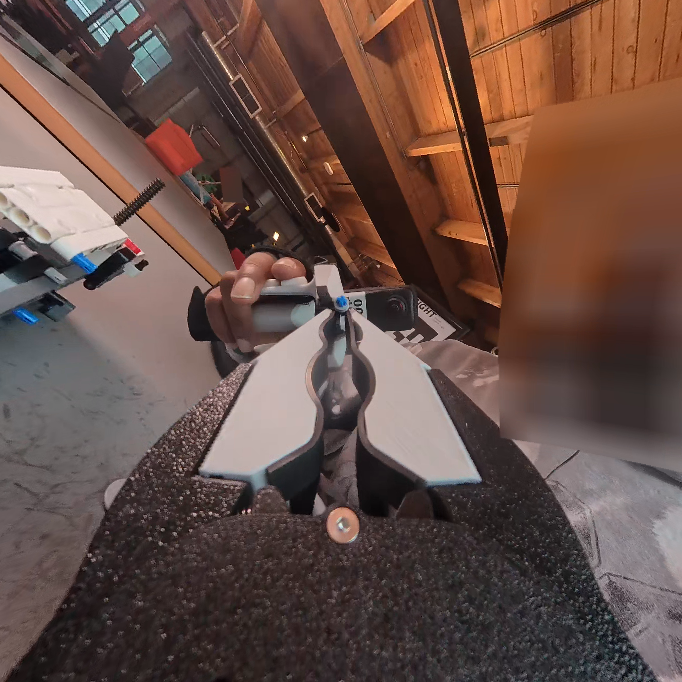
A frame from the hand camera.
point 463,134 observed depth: 9.0 ft
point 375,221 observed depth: 14.0 ft
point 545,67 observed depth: 7.3 ft
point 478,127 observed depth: 8.7 ft
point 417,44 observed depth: 9.7 ft
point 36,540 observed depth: 0.4 ft
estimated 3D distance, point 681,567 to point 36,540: 1.2 ft
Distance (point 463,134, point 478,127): 0.5 ft
